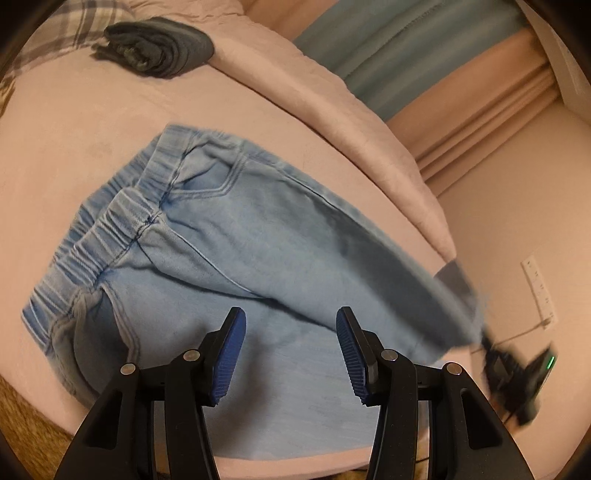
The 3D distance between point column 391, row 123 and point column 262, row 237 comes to 138.8 centimeters.
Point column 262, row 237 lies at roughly 19.0 centimeters from the camera.
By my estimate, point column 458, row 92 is 87.6 centimeters from the camera.
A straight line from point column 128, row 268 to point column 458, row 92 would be 166.8 centimeters long.
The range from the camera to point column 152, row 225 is 13.6 centimeters.
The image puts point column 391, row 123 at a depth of 116.2 centimeters.
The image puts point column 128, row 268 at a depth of 13.7 centimeters.
